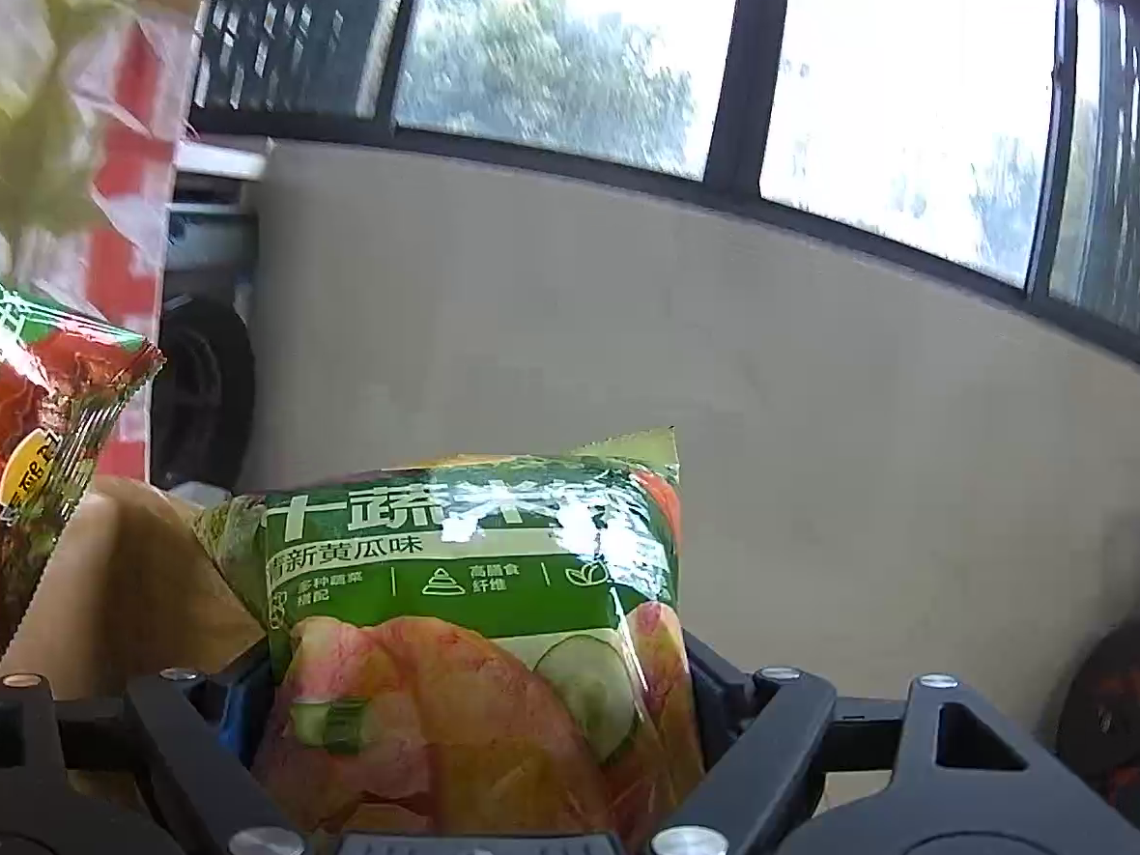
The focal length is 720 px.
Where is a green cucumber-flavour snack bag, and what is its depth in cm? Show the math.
Position in the image: (479, 653)
Edges: (277, 690), (681, 634)
Apparent span = sqrt((681 - 277)^2 + (690 - 634)^2) = 408 px
Real span: about 6.4 cm
Depth = focal length * real span / apparent span = 720 * 6.4 / 408 = 11.3 cm
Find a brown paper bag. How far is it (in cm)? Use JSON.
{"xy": [130, 597], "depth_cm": 33.4}
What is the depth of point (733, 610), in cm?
136.8
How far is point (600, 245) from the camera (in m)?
1.248
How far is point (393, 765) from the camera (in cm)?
9.5
